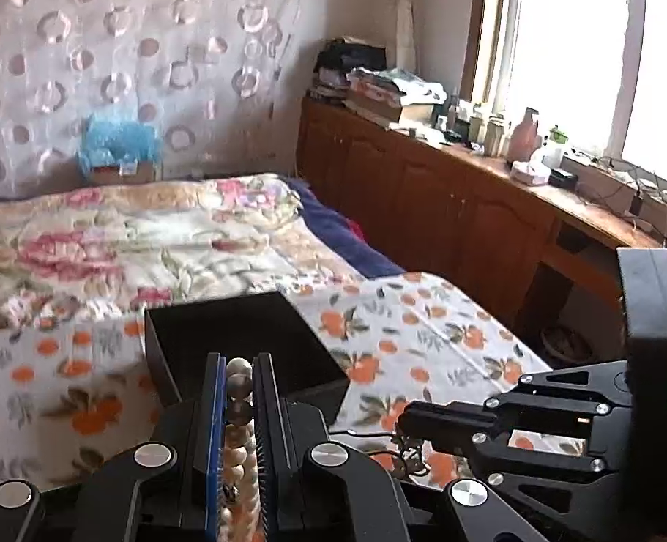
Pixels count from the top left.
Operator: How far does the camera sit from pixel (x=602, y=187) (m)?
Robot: About 1.474m.
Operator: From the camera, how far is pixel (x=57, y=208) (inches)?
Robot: About 45.6in.
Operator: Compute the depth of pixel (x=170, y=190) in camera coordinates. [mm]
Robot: About 1375mm.
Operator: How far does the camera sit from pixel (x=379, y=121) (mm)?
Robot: About 1900mm.
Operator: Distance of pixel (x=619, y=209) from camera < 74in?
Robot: Yes.
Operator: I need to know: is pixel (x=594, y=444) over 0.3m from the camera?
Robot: No.
